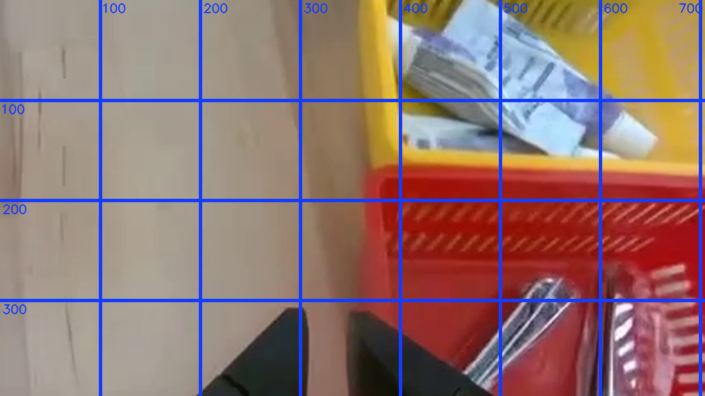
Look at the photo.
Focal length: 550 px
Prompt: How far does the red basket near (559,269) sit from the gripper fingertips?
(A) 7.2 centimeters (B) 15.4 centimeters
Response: B

